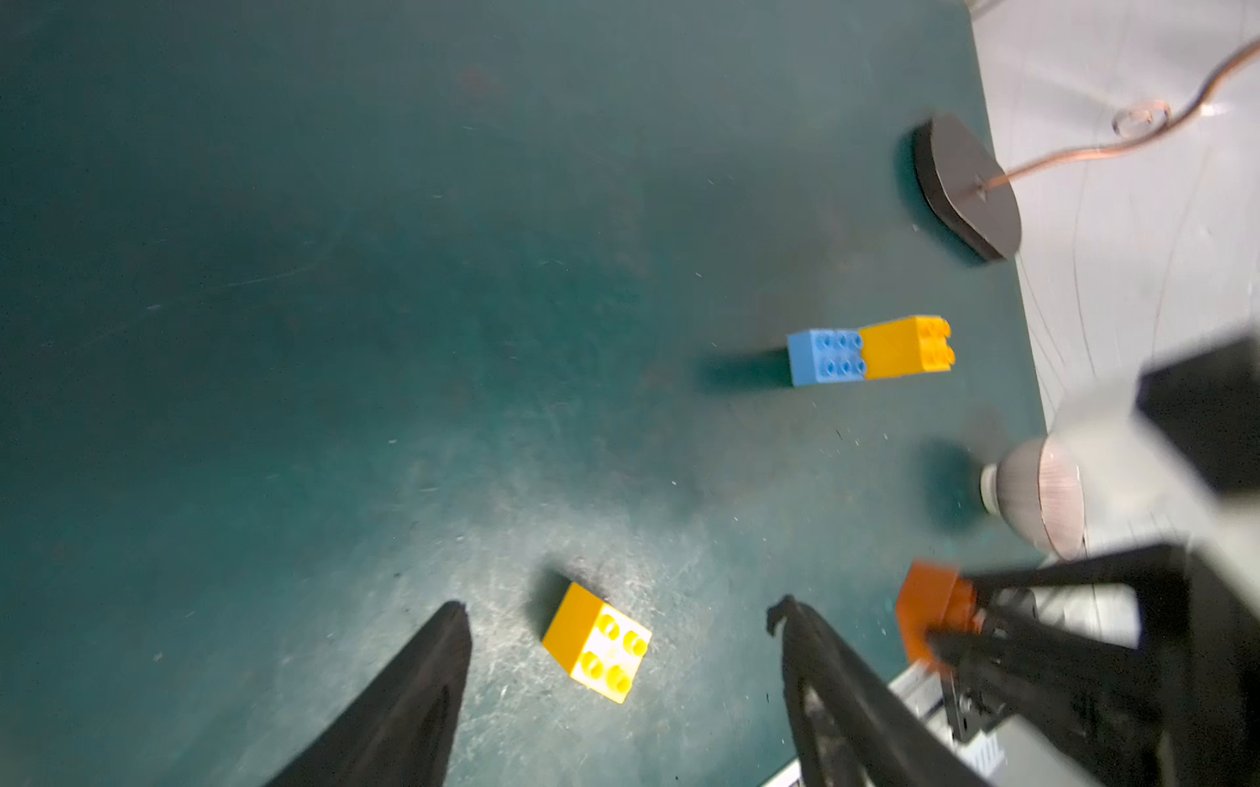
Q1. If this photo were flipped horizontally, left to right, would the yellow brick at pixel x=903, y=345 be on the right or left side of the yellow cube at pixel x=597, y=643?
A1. Left

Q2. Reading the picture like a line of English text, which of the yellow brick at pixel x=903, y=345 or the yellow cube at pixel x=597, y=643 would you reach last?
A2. The yellow brick

